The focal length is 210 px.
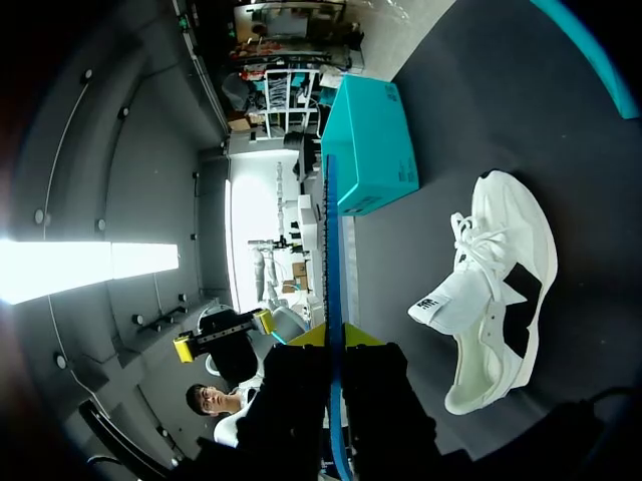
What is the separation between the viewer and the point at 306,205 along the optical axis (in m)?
2.364

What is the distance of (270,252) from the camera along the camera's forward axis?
168.0 cm

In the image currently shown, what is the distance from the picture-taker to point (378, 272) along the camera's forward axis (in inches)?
26.03

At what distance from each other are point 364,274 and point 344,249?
0.309m

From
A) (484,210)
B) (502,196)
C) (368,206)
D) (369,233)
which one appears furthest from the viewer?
(369,233)

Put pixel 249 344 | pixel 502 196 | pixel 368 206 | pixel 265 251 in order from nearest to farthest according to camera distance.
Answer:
pixel 502 196 → pixel 249 344 → pixel 368 206 → pixel 265 251

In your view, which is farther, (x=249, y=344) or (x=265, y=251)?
(x=265, y=251)

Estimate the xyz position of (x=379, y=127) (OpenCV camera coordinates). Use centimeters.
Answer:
(9.0, -25.0, 38.7)

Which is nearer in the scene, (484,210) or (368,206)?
(484,210)

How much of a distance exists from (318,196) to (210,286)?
3.912 metres

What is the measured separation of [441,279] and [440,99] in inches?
13.47

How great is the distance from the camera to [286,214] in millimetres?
4210

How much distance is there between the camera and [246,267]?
438.1 centimetres

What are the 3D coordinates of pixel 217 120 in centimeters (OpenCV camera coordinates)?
(-259.8, -273.1, 342.1)

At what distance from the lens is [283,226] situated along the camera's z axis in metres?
4.226

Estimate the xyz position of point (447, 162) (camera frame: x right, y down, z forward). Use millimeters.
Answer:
(194, -147, 312)

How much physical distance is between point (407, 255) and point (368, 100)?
37.3cm

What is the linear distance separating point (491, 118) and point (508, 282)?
0.225 meters

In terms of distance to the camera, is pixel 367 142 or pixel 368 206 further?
pixel 368 206

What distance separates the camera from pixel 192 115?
265.7 cm

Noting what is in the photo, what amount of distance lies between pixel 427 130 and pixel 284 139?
423.5cm

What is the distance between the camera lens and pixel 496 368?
14.8 cm

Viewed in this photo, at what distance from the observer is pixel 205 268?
4191 millimetres
